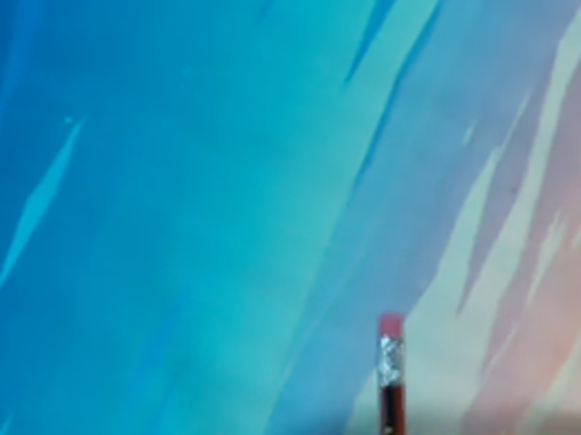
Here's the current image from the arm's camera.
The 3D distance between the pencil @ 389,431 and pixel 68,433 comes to one hundred nine millimetres.
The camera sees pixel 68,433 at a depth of three hundred fifty-five millimetres.
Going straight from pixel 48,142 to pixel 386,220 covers one hundred fourteen millimetres.
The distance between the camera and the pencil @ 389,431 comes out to three hundred thirty-seven millimetres.
